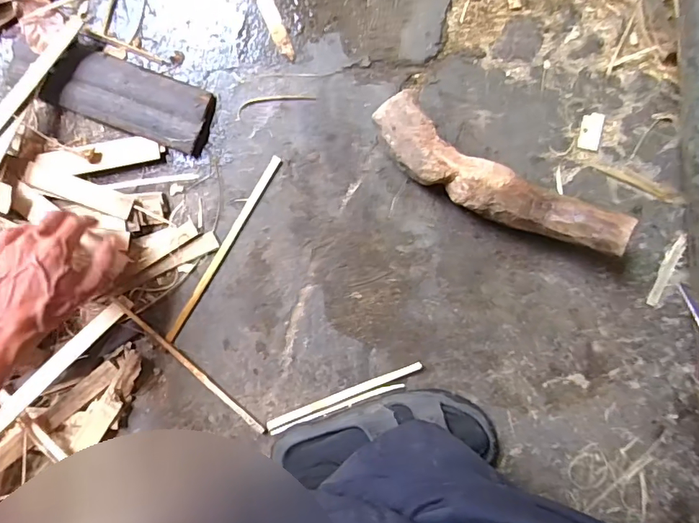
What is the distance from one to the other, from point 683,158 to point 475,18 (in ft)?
0.899

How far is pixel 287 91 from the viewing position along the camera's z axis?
540mm

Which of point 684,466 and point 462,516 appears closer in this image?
point 462,516

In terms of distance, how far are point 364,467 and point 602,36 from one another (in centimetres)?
53.4

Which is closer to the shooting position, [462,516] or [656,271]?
[462,516]

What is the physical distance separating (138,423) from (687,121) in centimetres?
70.4

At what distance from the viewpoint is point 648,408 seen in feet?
1.745

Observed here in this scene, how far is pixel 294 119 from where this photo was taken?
1.767 ft

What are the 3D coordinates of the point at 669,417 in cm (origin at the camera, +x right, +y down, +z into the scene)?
(36.9, 18.0, 53.6)

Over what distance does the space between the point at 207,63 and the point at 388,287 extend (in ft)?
1.094

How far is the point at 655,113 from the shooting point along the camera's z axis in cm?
54.7

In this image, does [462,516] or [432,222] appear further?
[432,222]

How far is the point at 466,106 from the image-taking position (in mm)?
543

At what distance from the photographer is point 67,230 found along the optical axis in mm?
435

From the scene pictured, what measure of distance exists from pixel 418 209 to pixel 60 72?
0.437 m

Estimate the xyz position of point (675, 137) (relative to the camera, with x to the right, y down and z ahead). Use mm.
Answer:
(357, -136, 519)

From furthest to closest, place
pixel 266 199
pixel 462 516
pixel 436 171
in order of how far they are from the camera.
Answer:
pixel 266 199, pixel 436 171, pixel 462 516

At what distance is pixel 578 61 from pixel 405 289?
0.324 meters

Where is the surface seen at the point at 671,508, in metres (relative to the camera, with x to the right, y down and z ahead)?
(0.376, 0.290, 0.540)

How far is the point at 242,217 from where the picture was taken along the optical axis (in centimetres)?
54.0

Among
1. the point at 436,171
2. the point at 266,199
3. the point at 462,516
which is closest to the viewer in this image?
the point at 462,516

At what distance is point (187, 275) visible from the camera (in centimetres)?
54.6

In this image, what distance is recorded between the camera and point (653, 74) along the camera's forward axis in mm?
546
